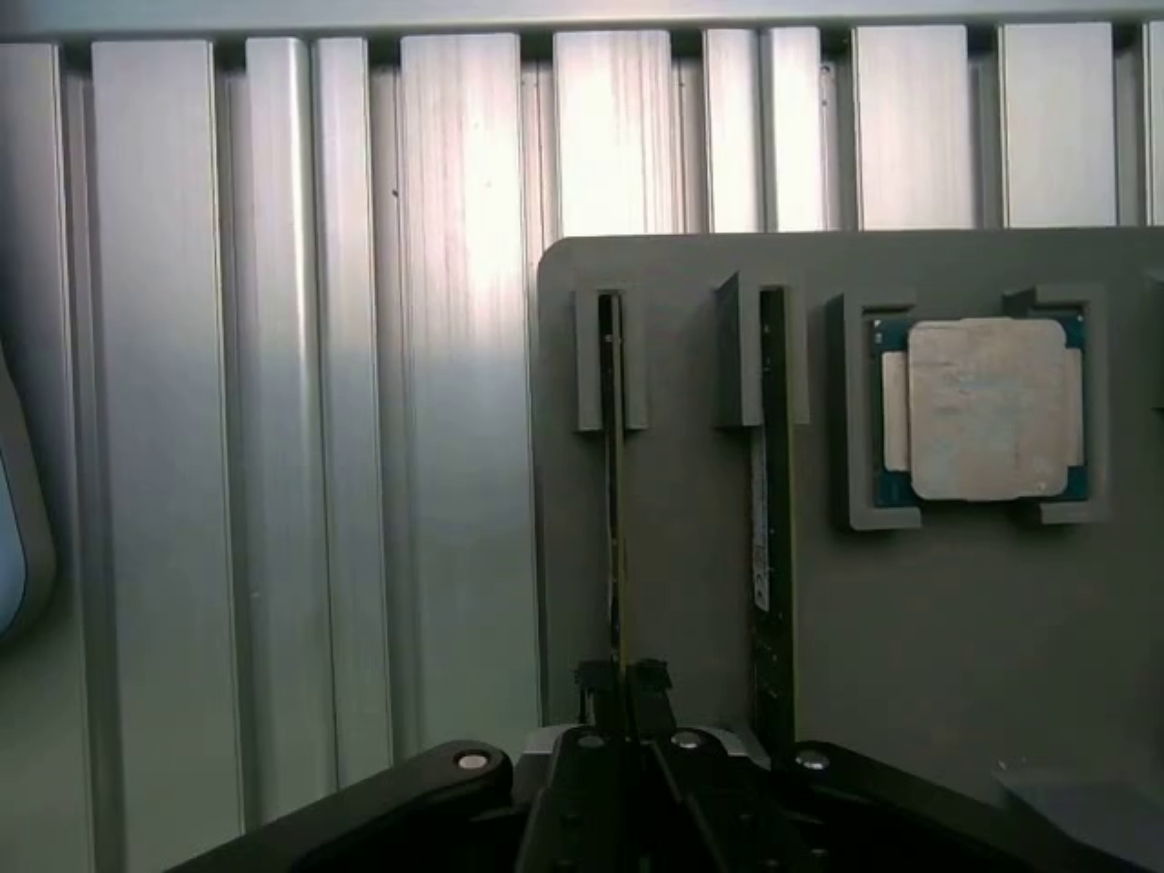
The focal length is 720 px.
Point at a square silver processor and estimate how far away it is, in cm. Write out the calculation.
Pixel: (995, 391)
Edges: (994, 319), (994, 501)
Size in pixels = 501 − 319 = 182 px
Real size ≈ 4.3 cm
Depth = focal length × real size / size in pixels = 720 × 4.3 / 182 = 17.0 cm
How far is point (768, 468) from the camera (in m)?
0.17
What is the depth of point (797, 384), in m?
0.16
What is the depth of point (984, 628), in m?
0.18
